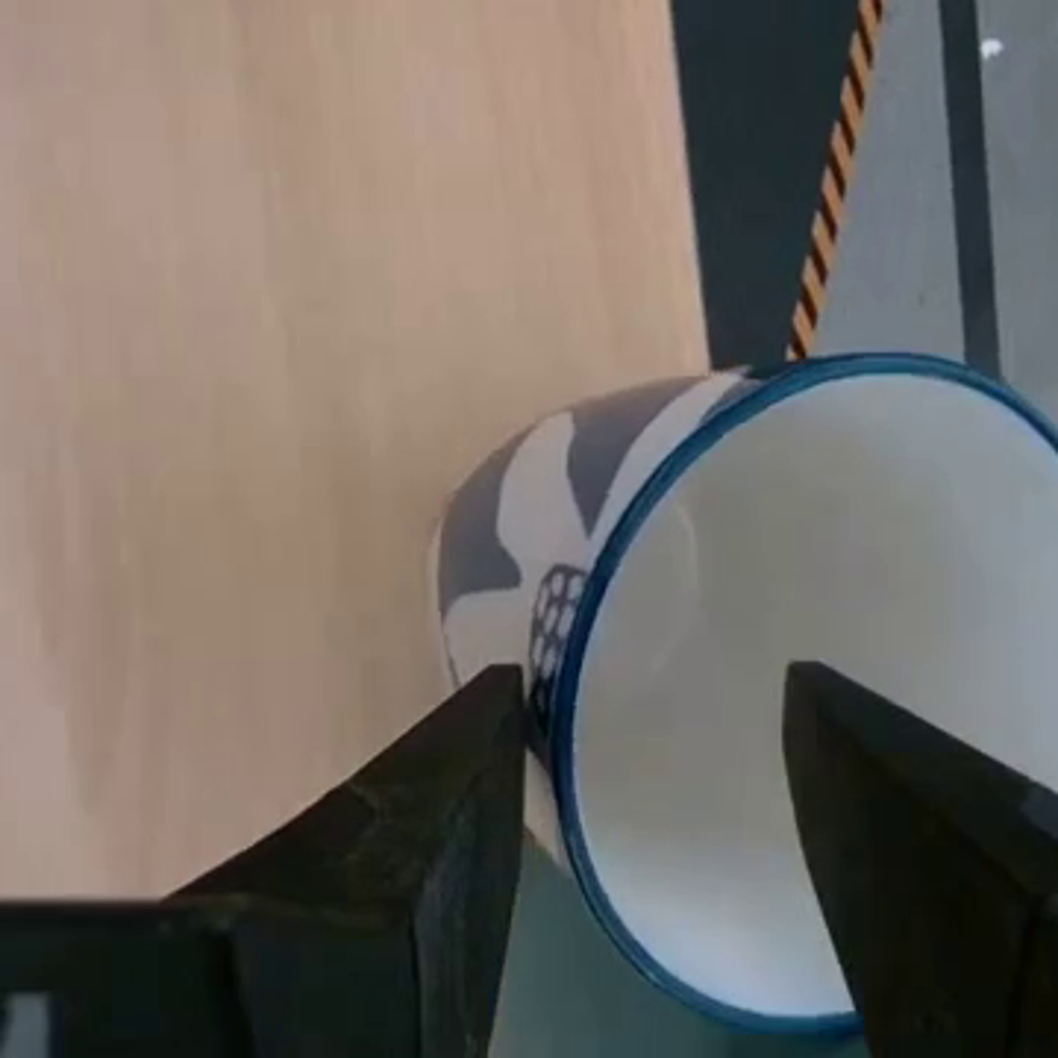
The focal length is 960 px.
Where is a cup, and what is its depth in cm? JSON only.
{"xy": [833, 509], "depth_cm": 14.6}
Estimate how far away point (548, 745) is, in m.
0.102
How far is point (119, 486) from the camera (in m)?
0.177
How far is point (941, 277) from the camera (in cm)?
146.3
